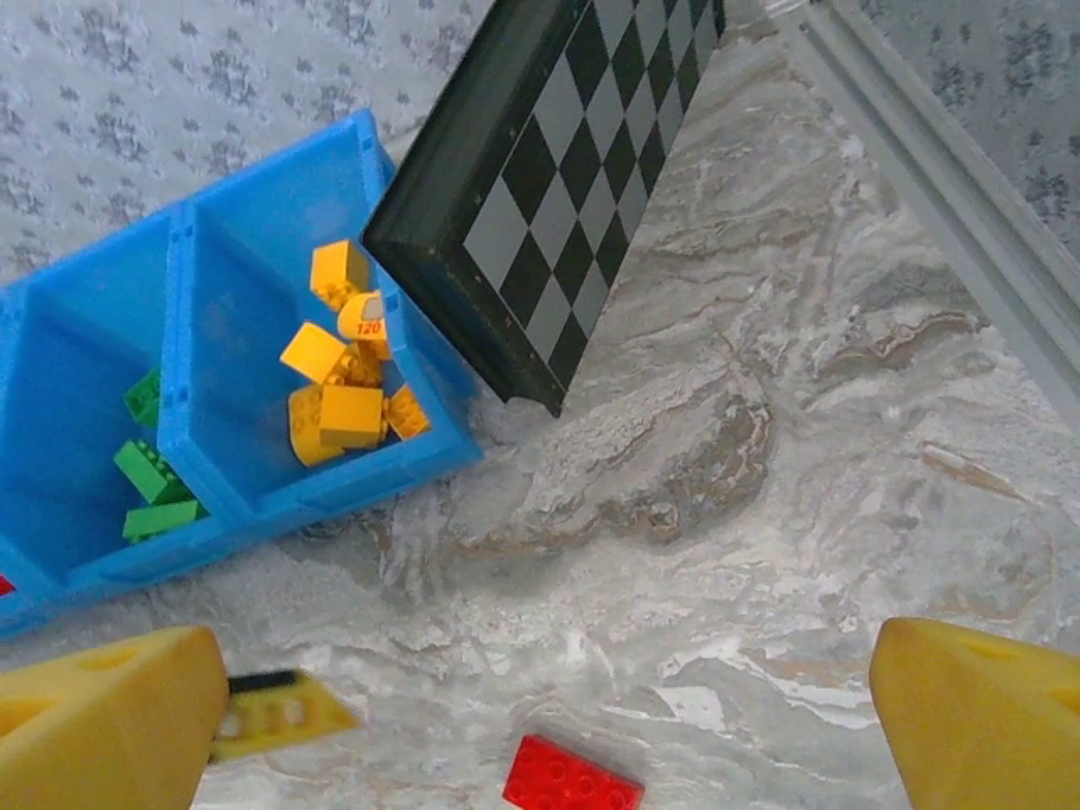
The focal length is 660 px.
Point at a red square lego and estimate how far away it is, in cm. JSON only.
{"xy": [549, 777], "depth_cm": 32.7}
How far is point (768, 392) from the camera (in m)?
0.390
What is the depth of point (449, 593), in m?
0.404
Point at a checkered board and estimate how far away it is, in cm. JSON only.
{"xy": [545, 169], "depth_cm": 34.2}
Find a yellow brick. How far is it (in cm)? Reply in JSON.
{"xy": [350, 417], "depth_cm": 43.3}
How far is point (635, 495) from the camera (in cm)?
39.1
